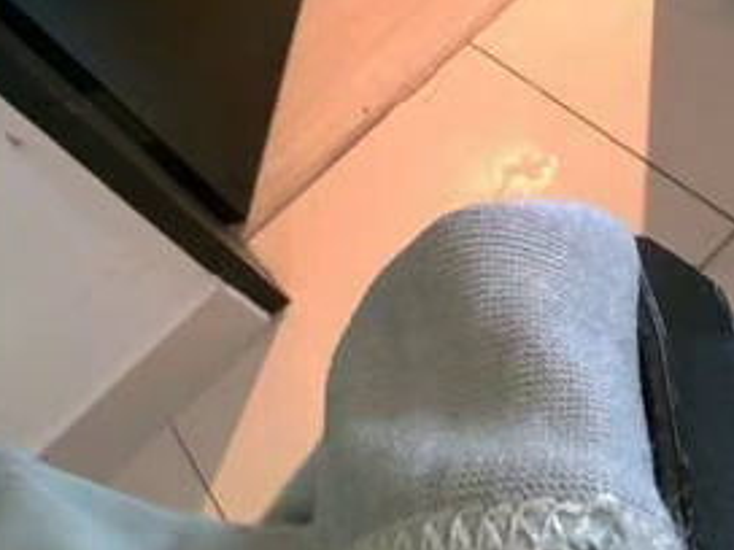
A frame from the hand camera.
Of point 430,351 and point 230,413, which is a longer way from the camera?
point 230,413
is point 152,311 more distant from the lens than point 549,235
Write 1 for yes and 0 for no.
1
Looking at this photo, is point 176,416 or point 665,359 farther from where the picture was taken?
point 176,416
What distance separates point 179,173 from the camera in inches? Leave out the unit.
47.7
